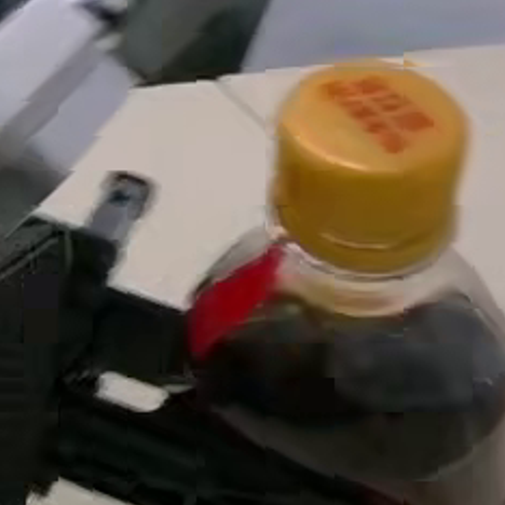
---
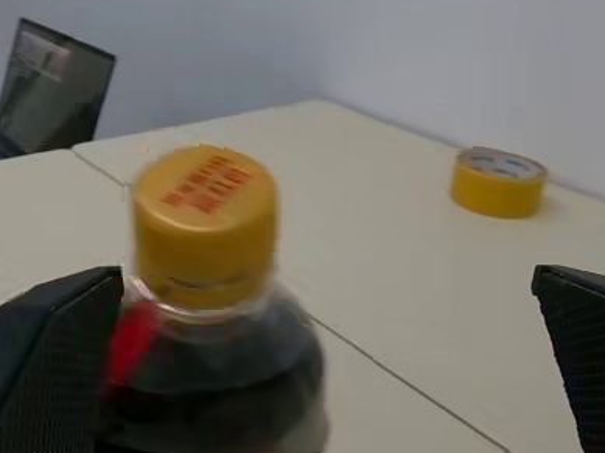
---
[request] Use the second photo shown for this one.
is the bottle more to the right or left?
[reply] Left.
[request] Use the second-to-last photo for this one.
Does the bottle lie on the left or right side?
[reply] Right.
